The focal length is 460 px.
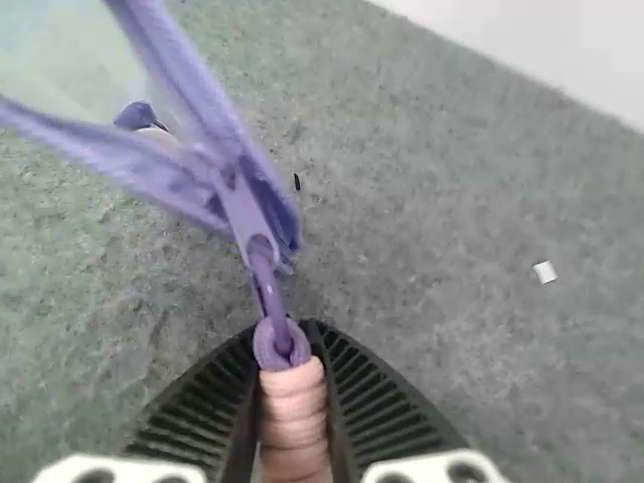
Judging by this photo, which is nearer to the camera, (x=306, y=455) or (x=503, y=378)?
(x=306, y=455)

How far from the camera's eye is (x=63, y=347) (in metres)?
0.254

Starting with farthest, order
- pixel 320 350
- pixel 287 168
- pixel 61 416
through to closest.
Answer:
1. pixel 287 168
2. pixel 61 416
3. pixel 320 350

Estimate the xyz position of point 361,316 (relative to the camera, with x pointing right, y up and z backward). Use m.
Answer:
(0.027, -0.047, -0.272)

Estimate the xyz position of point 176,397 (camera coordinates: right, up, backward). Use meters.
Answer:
(-0.028, -0.033, -0.093)

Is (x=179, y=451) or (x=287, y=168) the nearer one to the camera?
(x=179, y=451)

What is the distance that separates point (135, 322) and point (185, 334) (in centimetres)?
3.0

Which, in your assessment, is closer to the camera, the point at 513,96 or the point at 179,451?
the point at 179,451

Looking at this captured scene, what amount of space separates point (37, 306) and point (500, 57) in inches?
16.28

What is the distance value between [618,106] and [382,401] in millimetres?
408

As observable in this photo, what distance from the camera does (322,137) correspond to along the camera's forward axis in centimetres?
33.9

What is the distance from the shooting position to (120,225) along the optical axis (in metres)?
0.296

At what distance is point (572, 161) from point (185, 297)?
28.8 centimetres

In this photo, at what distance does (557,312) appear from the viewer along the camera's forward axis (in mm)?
280

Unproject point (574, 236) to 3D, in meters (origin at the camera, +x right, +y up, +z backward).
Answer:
(0.172, 0.000, -0.307)

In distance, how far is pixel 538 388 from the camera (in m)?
0.257

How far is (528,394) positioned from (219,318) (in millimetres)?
180

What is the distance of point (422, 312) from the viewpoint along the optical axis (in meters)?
0.276

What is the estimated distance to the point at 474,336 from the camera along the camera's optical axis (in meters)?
0.270

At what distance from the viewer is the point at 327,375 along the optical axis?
0.105 m

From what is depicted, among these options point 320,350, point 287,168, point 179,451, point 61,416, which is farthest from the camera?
point 287,168

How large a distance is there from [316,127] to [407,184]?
81mm

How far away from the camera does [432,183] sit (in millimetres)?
322
